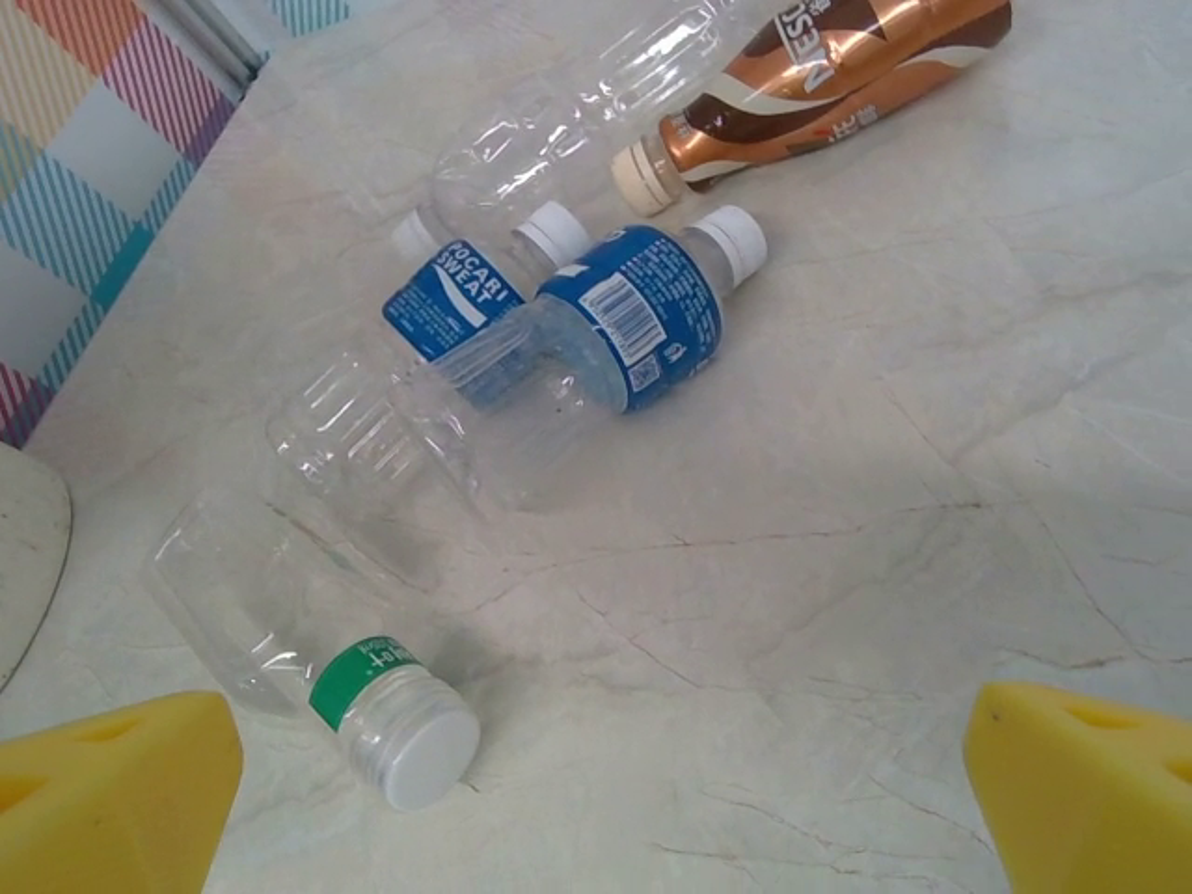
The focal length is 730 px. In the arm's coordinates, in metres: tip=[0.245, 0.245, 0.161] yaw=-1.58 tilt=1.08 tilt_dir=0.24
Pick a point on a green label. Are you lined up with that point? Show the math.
Green label: at (375, 656)
Going straight down, the gripper lands at: (819, 827)
Gap right in the image ≈ -0.135 m
Gap up in the image ≈ 0.056 m
Image right, in the arm's axes = (cos(yaw), sin(yaw)) = (cos(-1.58), sin(-1.58)) = (-0.009, -1.000)
Image up, in the arm's axes = (-sin(yaw), cos(yaw)) = (1.000, -0.009)
Move = gap right × image right + gap up × image up = -0.135 × (-0.009, -1.000) + 0.056 × (1.000, -0.009) = (0.057, 0.134) m
Goal = tip + move = (0.245, 0.245) + (0.057, 0.134) = (0.302, 0.379) m
Distance to move = √(0.057² + 0.134²) = 0.146 m
Lined up (within 0.02 m)? 0.146 ≥ 0.02, so no
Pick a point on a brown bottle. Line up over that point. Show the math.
Brown bottle: at (829, 66)
Going straight down, the gripper lands at: (819, 827)
Gap right in the image ≈ 0.058 m
Gap up in the image ≈ 0.258 m
Image right, in the arm's axes = (cos(yaw), sin(yaw)) = (cos(-1.58), sin(-1.58)) = (-0.009, -1.000)
Image up, in the arm's axes = (-sin(yaw), cos(yaw)) = (1.000, -0.009)
Move = gap right × image right + gap up × image up = 0.058 × (-0.009, -1.000) + 0.258 × (1.000, -0.009) = (0.257, -0.060) m
Goal = tip + move = (0.245, 0.245) + (0.257, -0.060) = (0.502, 0.185) m
Distance to move = √(0.257² + (-0.060)²) = 0.264 m
Lined up to begin with (within 0.02 m)? 0.264 ≥ 0.02, so no
